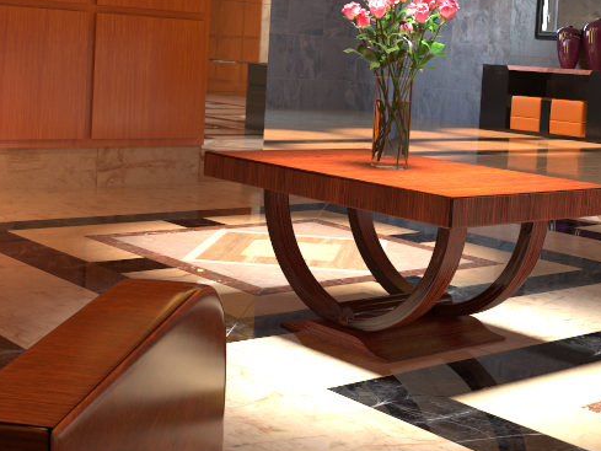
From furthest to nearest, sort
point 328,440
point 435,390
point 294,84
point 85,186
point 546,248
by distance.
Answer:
point 294,84, point 85,186, point 546,248, point 435,390, point 328,440

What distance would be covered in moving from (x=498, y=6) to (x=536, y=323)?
11.7m

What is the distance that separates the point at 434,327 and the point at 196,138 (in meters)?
3.86

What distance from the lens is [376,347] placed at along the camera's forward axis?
3.28 meters

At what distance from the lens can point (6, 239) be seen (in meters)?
4.88

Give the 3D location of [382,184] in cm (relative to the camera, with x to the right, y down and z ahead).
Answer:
(23, -11, 301)

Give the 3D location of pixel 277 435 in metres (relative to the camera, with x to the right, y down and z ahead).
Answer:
(-0.05, 0.48, 2.58)

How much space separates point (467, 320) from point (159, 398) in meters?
2.49

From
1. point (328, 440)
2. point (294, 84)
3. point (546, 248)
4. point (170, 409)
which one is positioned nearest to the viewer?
point (170, 409)

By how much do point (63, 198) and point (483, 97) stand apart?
348 inches

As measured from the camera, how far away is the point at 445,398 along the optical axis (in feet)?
9.50

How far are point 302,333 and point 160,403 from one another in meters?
2.31

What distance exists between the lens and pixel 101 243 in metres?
4.86

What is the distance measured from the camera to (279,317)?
369cm

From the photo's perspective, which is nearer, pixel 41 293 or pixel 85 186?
pixel 41 293

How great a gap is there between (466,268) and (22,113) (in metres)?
2.93

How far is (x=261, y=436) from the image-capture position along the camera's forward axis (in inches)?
101

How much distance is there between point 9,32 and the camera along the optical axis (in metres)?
6.19

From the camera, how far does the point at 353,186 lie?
3.10m

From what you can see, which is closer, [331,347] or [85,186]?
[331,347]

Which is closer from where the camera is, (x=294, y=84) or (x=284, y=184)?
(x=284, y=184)

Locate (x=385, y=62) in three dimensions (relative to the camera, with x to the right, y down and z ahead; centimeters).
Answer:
(26, -51, 334)

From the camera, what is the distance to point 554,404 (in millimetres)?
2879
